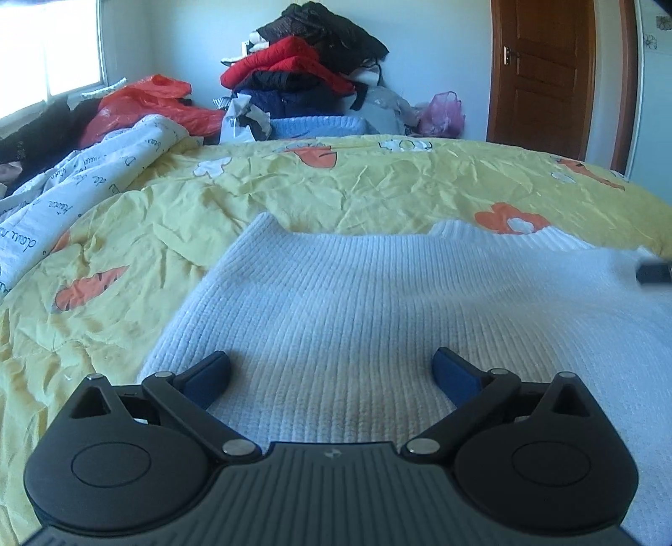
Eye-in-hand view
Please tell me whether point (515,63) or point (384,243) is farther from the camera.

point (515,63)

Distance of the white ribbed knit sweater at (378,302) from the lens?

17.2 cm

Work out how far point (177,244) is from point (392,62).

217.9 cm

Give the pixel coordinates of the brown wooden door.

(546,75)

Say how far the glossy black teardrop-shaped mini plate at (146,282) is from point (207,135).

No glossy black teardrop-shaped mini plate in view, so I can't say.

Let me know the depth of the yellow bed cover at (378,185).

37.0 cm

